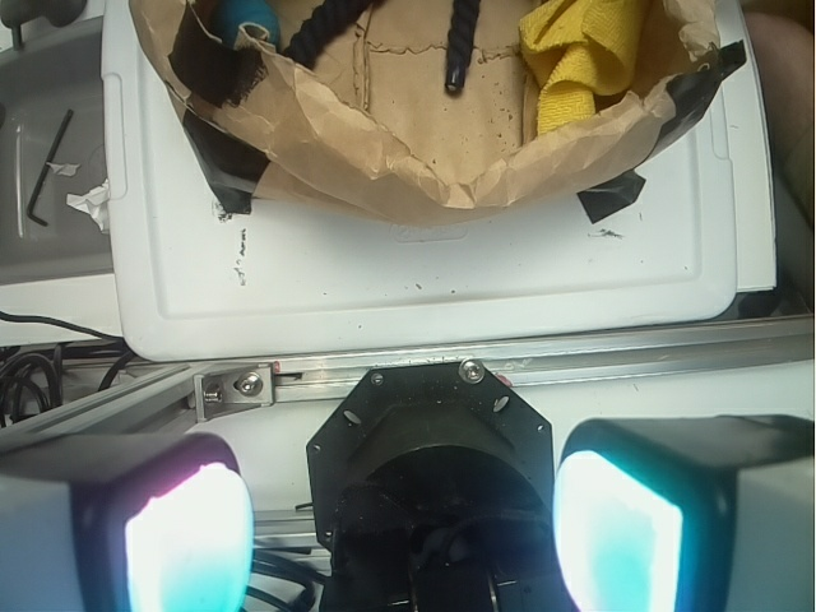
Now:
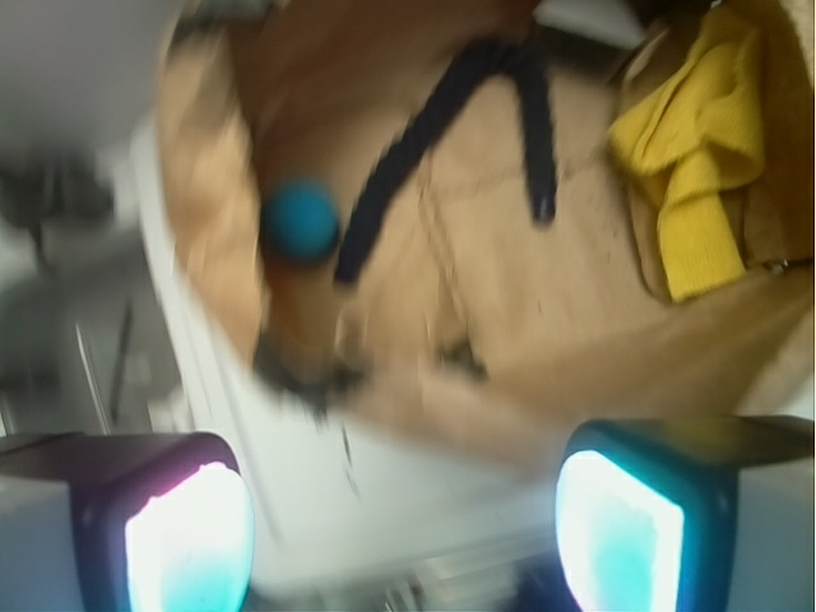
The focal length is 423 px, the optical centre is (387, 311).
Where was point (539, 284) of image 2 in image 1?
[437, 139]
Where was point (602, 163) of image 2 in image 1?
[512, 57]
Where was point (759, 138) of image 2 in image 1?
[631, 47]
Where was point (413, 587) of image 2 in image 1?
[274, 374]
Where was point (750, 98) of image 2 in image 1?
[631, 10]
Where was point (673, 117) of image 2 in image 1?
[566, 14]
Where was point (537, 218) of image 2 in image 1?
[449, 85]
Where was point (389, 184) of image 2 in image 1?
[334, 25]
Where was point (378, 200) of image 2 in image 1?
[320, 37]
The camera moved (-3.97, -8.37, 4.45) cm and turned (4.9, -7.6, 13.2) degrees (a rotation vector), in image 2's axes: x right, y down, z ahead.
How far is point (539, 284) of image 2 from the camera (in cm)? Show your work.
Same point in image 1: (437, 139)
Lens distortion: small
With the camera's turn undone = (437, 139) rotated by (-4.9, 7.6, -13.2) degrees = (456, 164)
Shift in y = 164 - 284 = -120 px
Pixels from centre = 164 - 311 = -147 px
Depth = (focal length × move down - pixels from centre × move ahead) / shift = (423 × (-8.37) - (-147) × 4.45) / (-120) = (-3540.51 - (-654.15)) / (-120) = -2886.36 / (-120) = 24.1 cm
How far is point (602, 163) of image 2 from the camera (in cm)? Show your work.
Same point in image 1: (512, 57)
Lens distortion: too large to triangulate
Depth ≈ 23.1 cm
